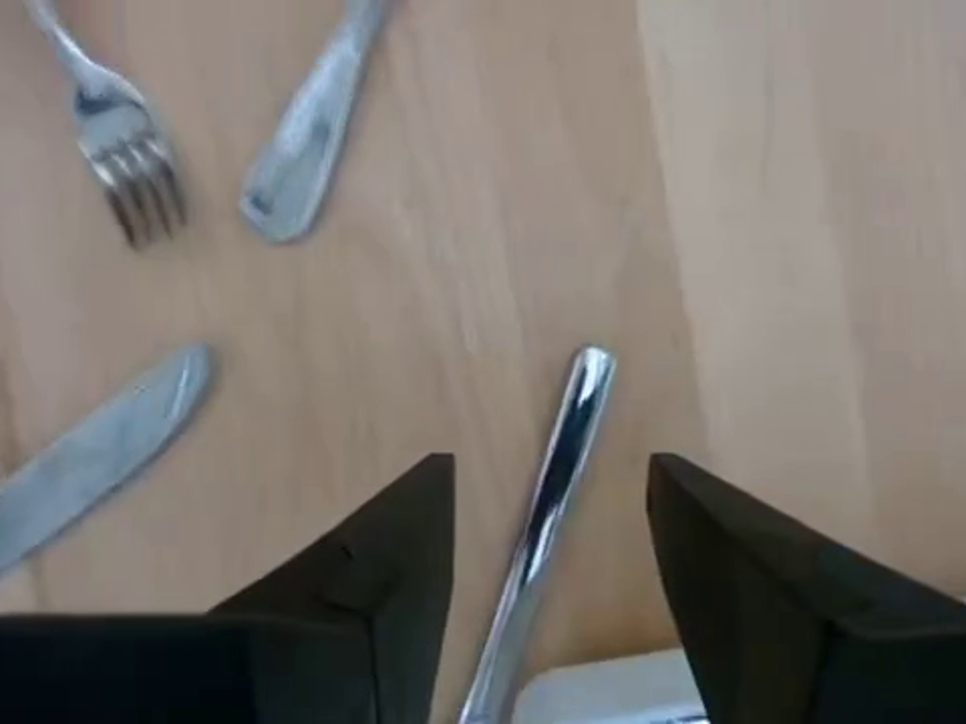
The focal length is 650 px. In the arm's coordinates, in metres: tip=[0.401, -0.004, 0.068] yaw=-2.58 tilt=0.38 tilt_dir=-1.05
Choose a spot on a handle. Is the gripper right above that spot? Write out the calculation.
Handle: pixel (562, 473)
Where the gripper would land: (525, 439)
Gap right in the picture ~ 0.010 m
Gap up in the picture ~ -0.010 m
Picture right, in the arm's axes = (cos(yaw), sin(yaw)) = (cos(-2.58), sin(-2.58)) = (-0.846, -0.533)
Picture up, in the arm's axes = (-sin(yaw), cos(yaw)) = (0.533, -0.846)
Move = gap right * picture right + gap up * picture up = 0.010 * (-0.846, -0.533) + (-0.010) * (0.533, -0.846) = (-0.014, 0.003) m
Goal = tip + move = (0.401, -0.004) + (-0.014, 0.003) = (0.387, -0.001) m
Length of the move = sqrt((-0.014)**2 + 0.003**2) = 0.014 m
Lined up (within 0.02 m)? 0.014 < 0.02, so yes
